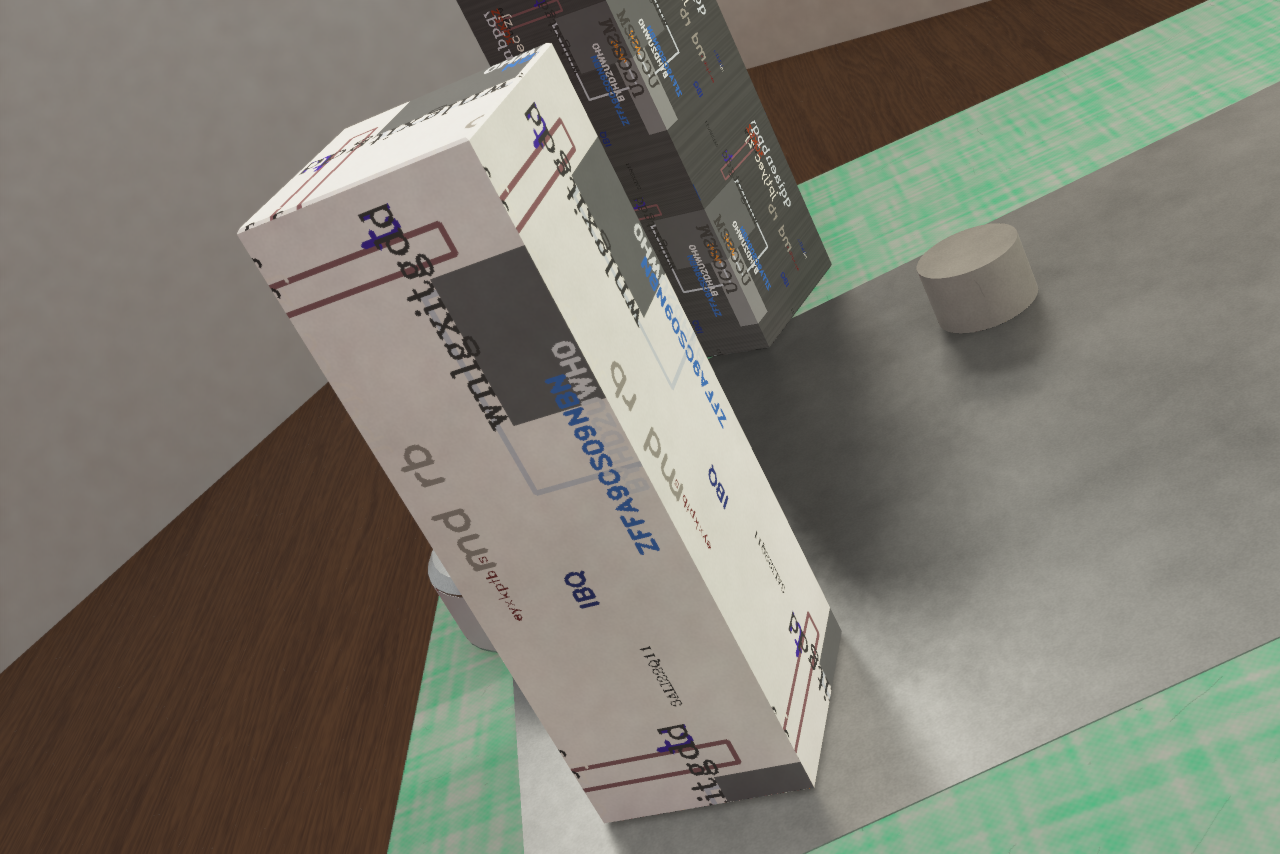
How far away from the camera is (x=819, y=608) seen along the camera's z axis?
0.443 m

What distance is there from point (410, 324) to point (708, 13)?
13.42 inches

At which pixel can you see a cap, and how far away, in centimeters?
(978, 278), 57.1 centimeters

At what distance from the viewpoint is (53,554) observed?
115.83 inches

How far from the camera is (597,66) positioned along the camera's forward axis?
1.999 ft

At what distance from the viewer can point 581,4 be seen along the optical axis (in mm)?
595

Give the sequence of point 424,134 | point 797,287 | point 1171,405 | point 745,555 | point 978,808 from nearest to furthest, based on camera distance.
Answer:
point 424,134 < point 978,808 < point 745,555 < point 1171,405 < point 797,287

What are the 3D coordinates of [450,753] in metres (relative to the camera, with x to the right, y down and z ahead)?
(-0.064, 0.109, 0.498)

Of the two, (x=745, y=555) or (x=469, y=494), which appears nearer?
(x=469, y=494)

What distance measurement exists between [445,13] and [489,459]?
144.16 inches

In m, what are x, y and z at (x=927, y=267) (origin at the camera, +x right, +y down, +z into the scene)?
(0.114, -0.063, 0.590)

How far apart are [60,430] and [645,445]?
2855 mm

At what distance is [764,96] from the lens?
12.706ft

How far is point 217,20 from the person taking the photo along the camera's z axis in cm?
331.3

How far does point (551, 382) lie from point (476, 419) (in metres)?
0.023

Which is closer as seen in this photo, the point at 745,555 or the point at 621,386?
the point at 621,386

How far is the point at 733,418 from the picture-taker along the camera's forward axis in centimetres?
42.1

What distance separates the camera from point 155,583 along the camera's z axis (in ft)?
9.457
